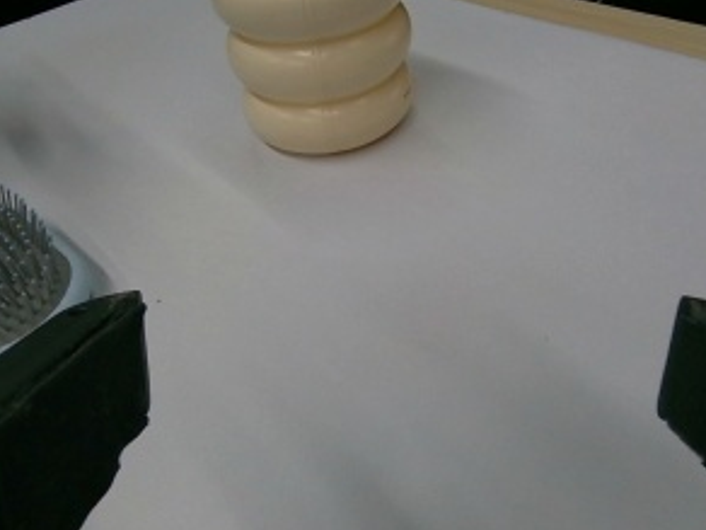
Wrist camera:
Depth order question: does the surface at (603, 267) come after the surface at (511, 160) going away from the camera? Answer yes or no.
=> no
Out of the surface at (76, 189) and the cup at (315, 61), which is closer in?
=> the cup at (315, 61)
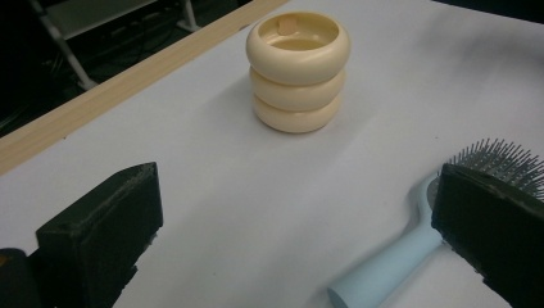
Depth order question: does the holder at (298, 71) come after the brush handle at (386, 272) going away from the camera? Answer yes or no.
=> yes
Out of the surface at (203, 261) and the surface at (304, 46), which is closer in?
=> the surface at (203, 261)
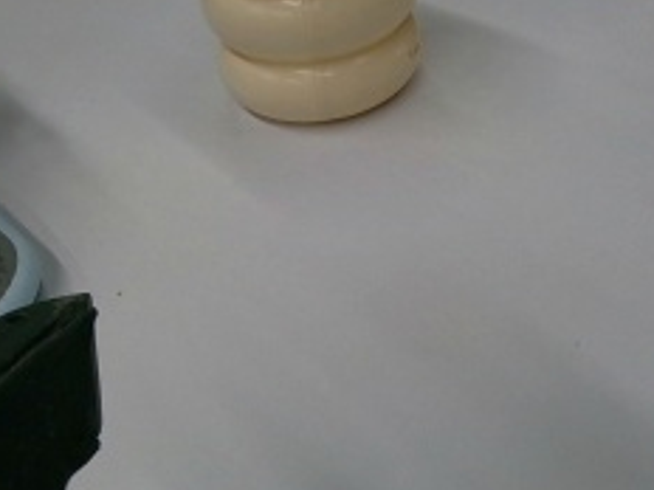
Depth order question: does the surface at (376, 246) come after the surface at (184, 463) going away from the camera? Answer yes or no.
=> yes
Out of the surface at (317, 54) and the surface at (486, 342), which is closer in?
=> the surface at (486, 342)
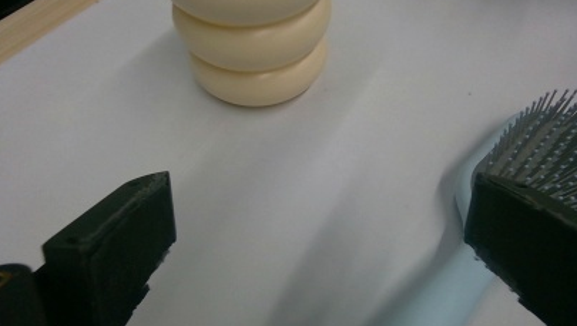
Depth order question: does the brush at (537, 160) come after the surface at (453, 80) going away from the camera? Answer yes or no.
=> no
Out of the surface at (77, 135) and the surface at (506, 29), which is closer in?
=> the surface at (77, 135)
